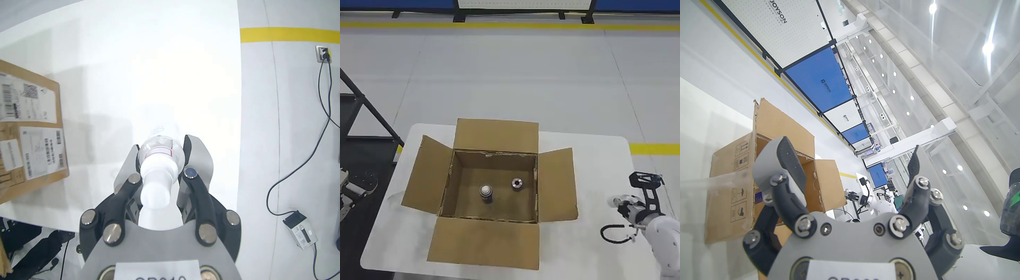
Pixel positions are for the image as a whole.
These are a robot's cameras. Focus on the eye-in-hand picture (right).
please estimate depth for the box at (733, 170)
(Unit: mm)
around 282 millimeters
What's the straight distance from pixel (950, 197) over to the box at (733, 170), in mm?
around 7384 millimeters
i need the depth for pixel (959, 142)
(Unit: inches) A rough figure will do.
around 195 inches
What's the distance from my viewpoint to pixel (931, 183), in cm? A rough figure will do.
around 9 centimeters
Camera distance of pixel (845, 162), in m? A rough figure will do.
around 4.15 meters
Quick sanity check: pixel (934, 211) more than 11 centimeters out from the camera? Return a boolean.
false
